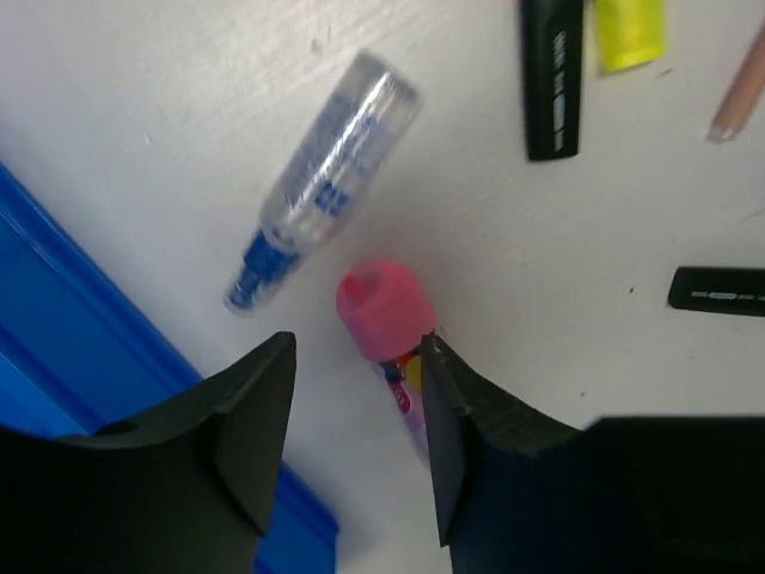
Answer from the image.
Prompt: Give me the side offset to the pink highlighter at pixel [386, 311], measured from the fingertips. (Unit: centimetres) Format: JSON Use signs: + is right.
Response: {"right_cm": 1.1}

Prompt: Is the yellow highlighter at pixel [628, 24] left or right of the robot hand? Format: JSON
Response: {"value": "right"}

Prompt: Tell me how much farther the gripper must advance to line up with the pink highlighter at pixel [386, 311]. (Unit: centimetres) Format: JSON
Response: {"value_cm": 4.6}

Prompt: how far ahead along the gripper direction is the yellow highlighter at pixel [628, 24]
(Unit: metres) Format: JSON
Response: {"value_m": 0.131}

